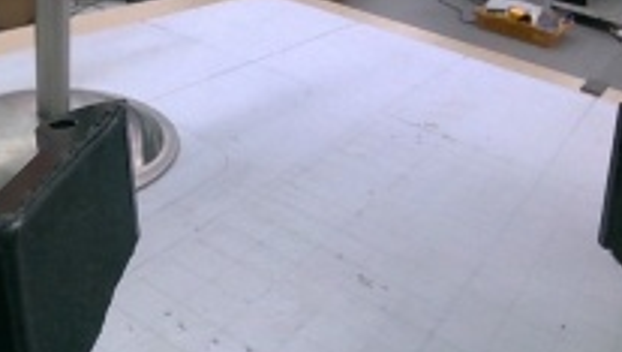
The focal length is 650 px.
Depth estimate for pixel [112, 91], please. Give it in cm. 45.6
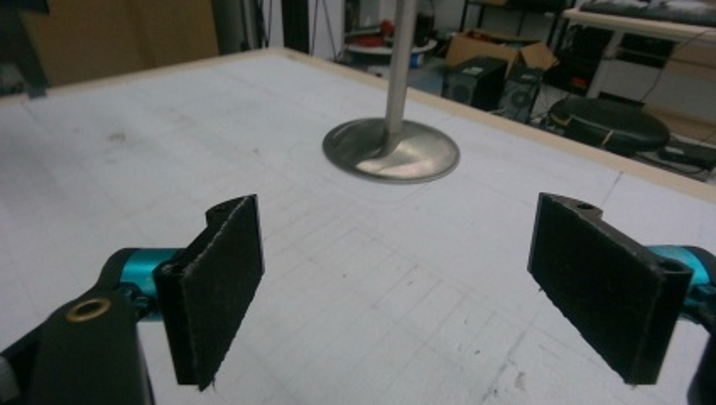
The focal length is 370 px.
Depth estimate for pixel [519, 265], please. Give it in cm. 26.0
